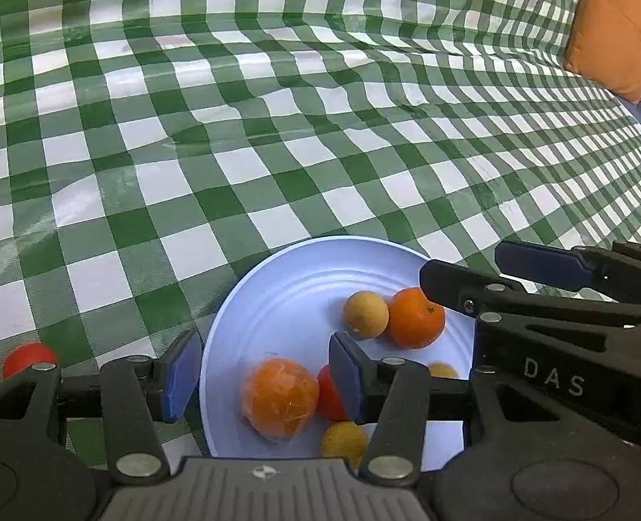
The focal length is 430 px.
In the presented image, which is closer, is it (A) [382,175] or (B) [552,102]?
(A) [382,175]

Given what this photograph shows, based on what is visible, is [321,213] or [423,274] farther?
[321,213]

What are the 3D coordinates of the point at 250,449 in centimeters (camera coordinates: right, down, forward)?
(-3.2, 9.2, 19.1)

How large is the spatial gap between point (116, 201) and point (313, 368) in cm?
15.7

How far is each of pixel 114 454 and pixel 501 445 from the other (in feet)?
0.21

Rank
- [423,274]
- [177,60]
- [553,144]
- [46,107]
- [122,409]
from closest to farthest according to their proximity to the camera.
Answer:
[122,409] < [423,274] < [46,107] < [177,60] < [553,144]

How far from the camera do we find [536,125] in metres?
0.54

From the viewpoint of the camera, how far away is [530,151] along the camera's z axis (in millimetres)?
473

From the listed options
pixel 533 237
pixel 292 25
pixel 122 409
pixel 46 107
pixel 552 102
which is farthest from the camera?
pixel 552 102

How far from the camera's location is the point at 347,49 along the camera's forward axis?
43.0 centimetres

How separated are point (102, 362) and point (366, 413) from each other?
15.8cm

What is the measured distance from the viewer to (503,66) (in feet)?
1.91

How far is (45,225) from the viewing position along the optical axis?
217 millimetres

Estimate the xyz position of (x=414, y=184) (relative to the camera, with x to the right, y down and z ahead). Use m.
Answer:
(0.080, -0.062, 0.349)

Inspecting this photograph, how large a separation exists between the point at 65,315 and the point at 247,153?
172mm

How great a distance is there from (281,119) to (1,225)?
229 millimetres

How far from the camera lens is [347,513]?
0.05 m

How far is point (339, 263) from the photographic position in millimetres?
264

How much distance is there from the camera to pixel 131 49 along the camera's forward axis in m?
0.32

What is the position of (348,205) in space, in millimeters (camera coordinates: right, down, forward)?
(21, -40, 310)

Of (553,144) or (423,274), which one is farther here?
(553,144)

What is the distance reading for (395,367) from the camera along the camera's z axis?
0.10m

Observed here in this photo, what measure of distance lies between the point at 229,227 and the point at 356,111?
190mm
